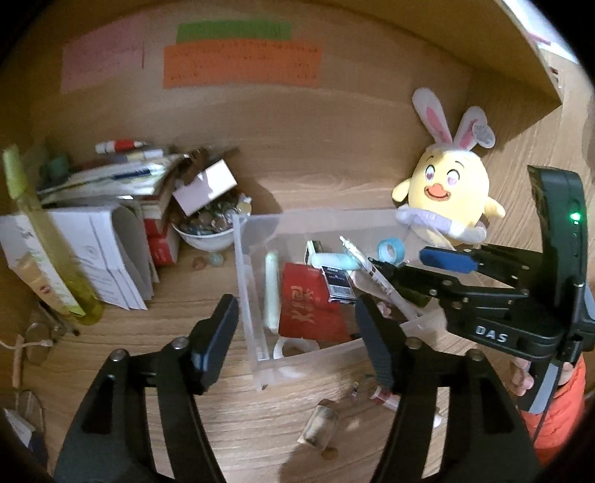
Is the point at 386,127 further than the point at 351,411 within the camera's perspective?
Yes

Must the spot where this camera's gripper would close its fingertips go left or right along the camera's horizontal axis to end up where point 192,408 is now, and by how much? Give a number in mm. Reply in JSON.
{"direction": "left", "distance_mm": 27}

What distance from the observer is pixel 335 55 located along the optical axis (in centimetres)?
23.8

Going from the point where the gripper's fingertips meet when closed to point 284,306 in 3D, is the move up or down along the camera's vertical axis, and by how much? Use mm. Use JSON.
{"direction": "down", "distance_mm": 21}

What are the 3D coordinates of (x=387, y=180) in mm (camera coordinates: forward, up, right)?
(404, 114, 173)

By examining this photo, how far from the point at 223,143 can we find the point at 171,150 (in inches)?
2.95

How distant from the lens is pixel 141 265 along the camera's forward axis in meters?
0.207

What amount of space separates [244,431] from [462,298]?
0.648ft

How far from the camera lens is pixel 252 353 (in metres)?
0.129

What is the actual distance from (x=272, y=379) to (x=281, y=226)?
6.36 inches

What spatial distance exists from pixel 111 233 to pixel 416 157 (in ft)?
1.583

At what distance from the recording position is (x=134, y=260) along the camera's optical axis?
0.633 feet

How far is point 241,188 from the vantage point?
1.104 feet

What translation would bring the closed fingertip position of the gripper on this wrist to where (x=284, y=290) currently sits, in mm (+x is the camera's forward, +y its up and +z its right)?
(83, -13, -12)

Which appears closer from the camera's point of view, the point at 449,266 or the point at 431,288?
the point at 431,288

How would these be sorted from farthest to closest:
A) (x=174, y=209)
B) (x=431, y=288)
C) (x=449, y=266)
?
(x=174, y=209), (x=449, y=266), (x=431, y=288)

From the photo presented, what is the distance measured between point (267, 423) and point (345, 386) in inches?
3.21

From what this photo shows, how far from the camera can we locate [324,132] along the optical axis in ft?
1.035

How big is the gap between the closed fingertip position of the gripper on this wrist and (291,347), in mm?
84

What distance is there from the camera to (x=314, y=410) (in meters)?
0.160

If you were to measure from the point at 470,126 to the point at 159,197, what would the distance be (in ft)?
1.618

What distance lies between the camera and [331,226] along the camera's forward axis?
279 millimetres

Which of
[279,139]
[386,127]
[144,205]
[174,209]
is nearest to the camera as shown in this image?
[144,205]

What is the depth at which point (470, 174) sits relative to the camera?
27.3 cm

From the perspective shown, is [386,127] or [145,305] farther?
[386,127]

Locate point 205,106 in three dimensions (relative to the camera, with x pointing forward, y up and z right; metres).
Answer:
(0.245, 0.175, -0.120)

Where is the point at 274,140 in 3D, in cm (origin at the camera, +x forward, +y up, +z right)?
(30.4, 14.3, -3.2)
